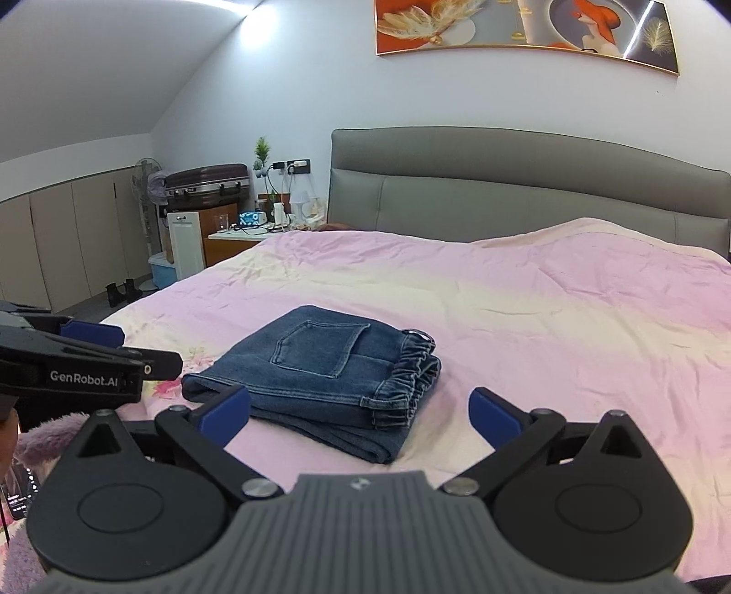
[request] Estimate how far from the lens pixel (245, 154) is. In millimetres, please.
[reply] 2053 mm.
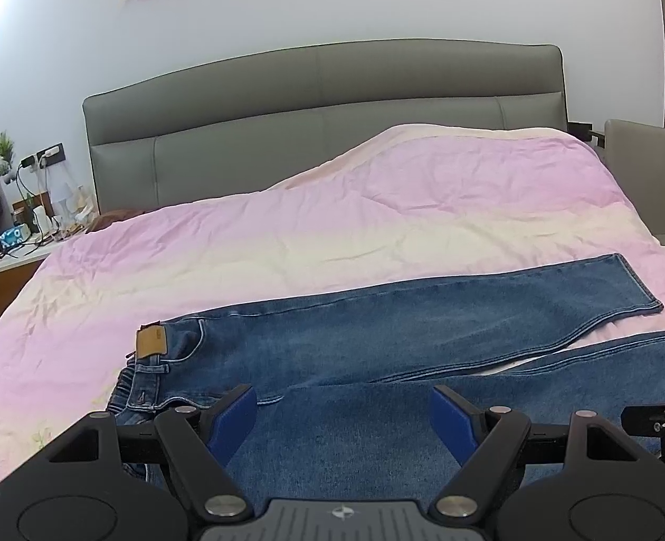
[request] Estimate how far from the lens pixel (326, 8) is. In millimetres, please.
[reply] 1239 mm.
